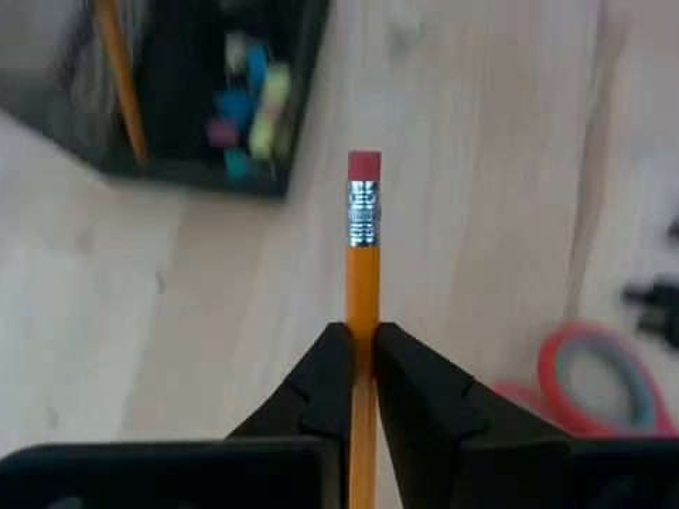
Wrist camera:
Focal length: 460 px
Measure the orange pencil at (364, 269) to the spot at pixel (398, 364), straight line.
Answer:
Roughly 2.7 centimetres.
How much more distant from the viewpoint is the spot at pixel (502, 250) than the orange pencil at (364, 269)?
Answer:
Roughly 10.2 centimetres.
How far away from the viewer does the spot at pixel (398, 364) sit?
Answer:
Roughly 8.3 centimetres.
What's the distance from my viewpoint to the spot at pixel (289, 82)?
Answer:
Roughly 23.1 centimetres.
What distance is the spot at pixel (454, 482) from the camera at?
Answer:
Roughly 5.9 centimetres.
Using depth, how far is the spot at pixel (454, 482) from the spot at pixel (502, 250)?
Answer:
Roughly 16.0 centimetres.
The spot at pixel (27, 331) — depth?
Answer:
Roughly 22.7 centimetres.
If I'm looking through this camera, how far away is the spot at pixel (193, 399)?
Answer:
Roughly 20.8 centimetres.
